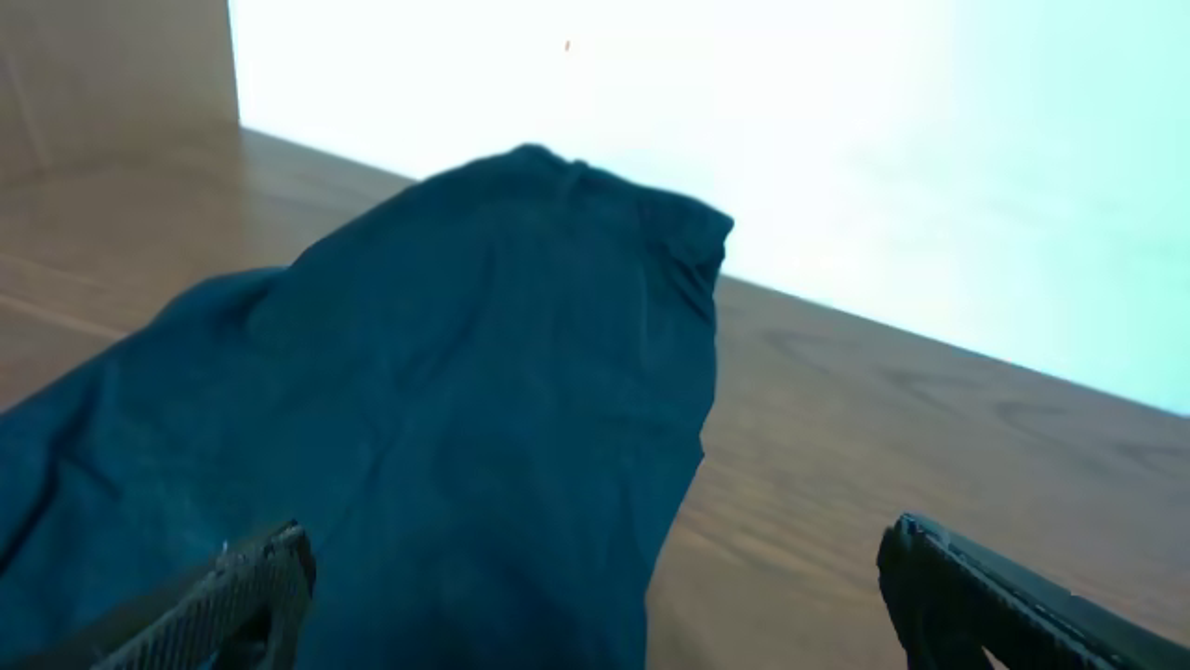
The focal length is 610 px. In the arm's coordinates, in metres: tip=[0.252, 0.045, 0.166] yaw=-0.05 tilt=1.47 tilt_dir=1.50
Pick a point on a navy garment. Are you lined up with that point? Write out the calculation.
Navy garment: at (432, 391)
Spot straight below the gripper: below the image
Gap right in the image ≈ -0.056 m
Gap up in the image ≈ 0.173 m
Image right, in the arm's axes = (cos(yaw), sin(yaw)) = (cos(-0.05), sin(-0.05)) = (0.999, -0.050)
Image up, in the arm's axes = (-sin(yaw), cos(yaw)) = (0.050, 0.999)
Move = gap right × image right + gap up × image up = -0.056 × (0.999, -0.050) + 0.173 × (0.050, 0.999) = (-0.047, 0.176) m
Goal = tip + move = (0.252, 0.045) + (-0.047, 0.176) = (0.205, 0.221) m
Distance to move = √((-0.047)² + 0.176²) = 0.182 m
Lined up (within 0.02 m)? 0.182 ≥ 0.02, so no
